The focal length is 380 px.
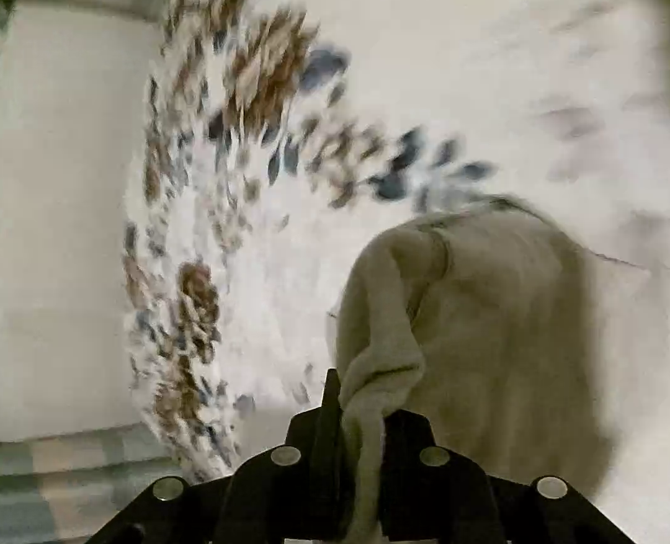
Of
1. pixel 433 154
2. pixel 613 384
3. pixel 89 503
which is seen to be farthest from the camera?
pixel 89 503

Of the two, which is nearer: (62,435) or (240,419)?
(240,419)

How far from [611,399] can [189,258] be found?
56.1 centimetres

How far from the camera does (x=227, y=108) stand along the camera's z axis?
1.586ft

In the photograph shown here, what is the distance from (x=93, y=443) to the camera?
0.971m

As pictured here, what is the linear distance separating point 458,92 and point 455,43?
43 millimetres

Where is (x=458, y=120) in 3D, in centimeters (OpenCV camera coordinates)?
(8.2, -10.4, 23.5)

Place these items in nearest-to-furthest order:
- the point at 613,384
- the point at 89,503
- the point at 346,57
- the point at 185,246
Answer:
the point at 613,384 < the point at 346,57 < the point at 185,246 < the point at 89,503

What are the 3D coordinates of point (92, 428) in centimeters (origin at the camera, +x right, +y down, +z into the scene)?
(-82.4, 51.3, 100.9)

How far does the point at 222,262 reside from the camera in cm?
47.9

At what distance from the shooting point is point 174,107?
669mm

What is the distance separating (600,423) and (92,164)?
1.219 metres

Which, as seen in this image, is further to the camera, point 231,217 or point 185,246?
point 185,246

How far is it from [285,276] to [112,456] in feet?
3.523

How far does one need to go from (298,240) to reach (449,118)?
183mm

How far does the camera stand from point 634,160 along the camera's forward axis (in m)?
0.150

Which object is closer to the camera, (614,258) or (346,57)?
(614,258)

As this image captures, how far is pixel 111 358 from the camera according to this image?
40.82 inches

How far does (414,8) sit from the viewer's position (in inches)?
10.19

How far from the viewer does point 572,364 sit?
16.8 cm

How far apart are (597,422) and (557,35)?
234mm

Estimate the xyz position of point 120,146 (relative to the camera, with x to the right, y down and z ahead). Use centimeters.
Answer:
(-64.9, -37.6, 97.1)

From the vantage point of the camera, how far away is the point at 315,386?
333 mm
